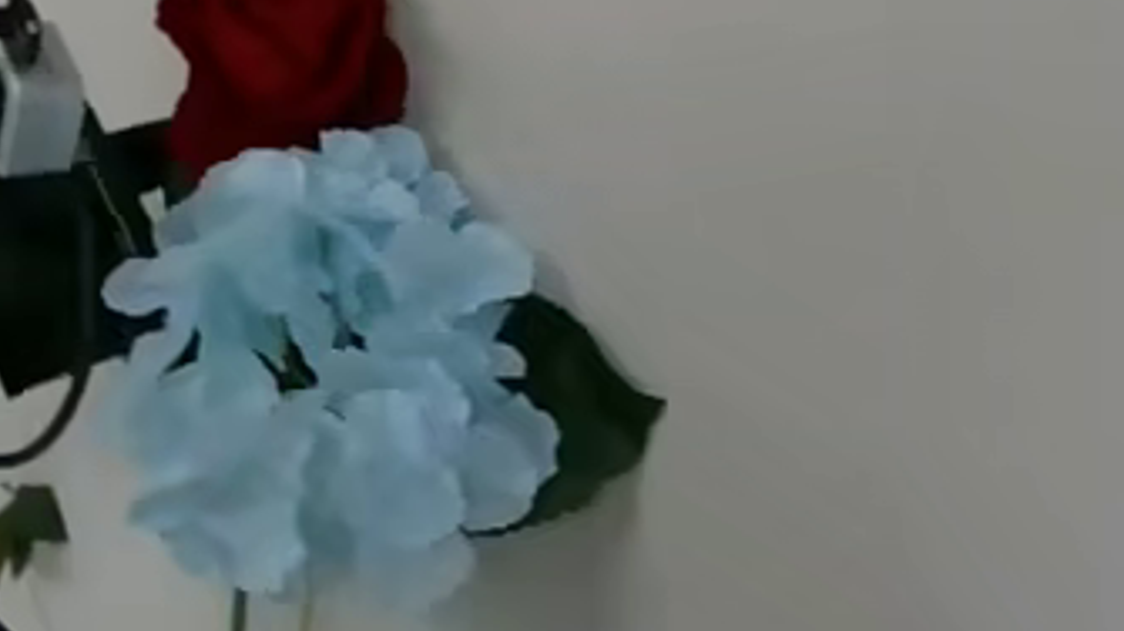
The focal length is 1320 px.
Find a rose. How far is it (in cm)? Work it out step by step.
Location: (270, 38)
Edges: (190, 65), (388, 13)
Apparent size = √((388 - 190)² + (65 - 13)²) = 205 px
Physical size ≈ 7.4 cm
Distance from the camera = focal length · physical size / apparent size = 1320 · 7.4 / 205 = 47.6 cm
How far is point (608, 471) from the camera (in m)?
0.42
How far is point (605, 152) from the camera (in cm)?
42.0
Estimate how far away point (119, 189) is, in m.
0.46
